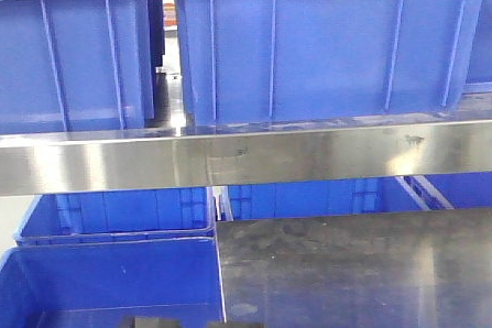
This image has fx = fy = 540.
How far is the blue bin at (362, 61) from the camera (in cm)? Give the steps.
Real size ~ 31.9 cm
Endpoints: (182, 61), (468, 61)
Size in the image = 468 - 182 = 286 px
Depth = focal length * real size / size in the image = 540 * 31.9 / 286 = 60.2 cm
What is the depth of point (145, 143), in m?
0.59
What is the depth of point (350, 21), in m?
0.59
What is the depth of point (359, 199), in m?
1.38
